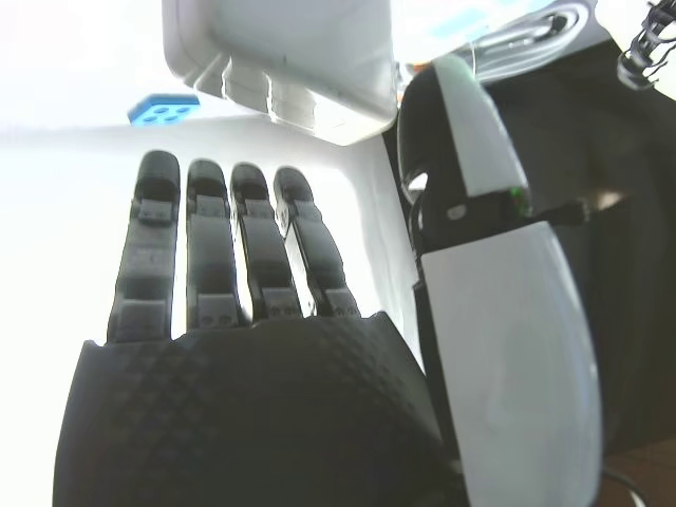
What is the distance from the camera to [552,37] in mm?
303

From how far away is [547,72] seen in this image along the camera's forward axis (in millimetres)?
586

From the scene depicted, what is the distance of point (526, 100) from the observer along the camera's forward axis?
604mm
